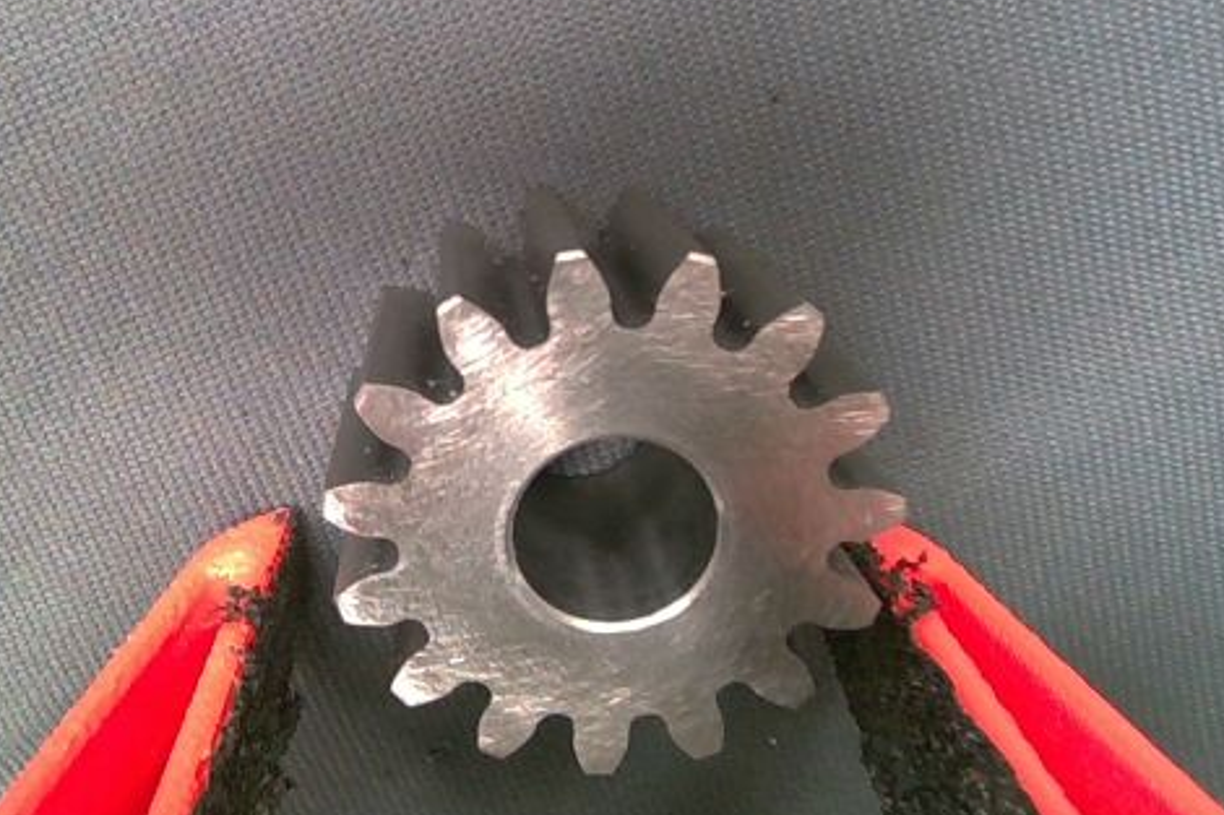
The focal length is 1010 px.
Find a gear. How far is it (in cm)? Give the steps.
Position in the image: (496, 381)
Endpoints: (483, 684), (731, 305)
Span in pixels = sqrt((731 - 483)^2 + (684 - 305)^2) = 453 px
True span: about 3.5 cm
Depth = focal length * true span / span in pixels = 1010 * 3.5 / 453 = 7.8 cm
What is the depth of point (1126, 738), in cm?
6.5
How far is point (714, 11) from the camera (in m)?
0.086
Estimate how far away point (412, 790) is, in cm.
10.4
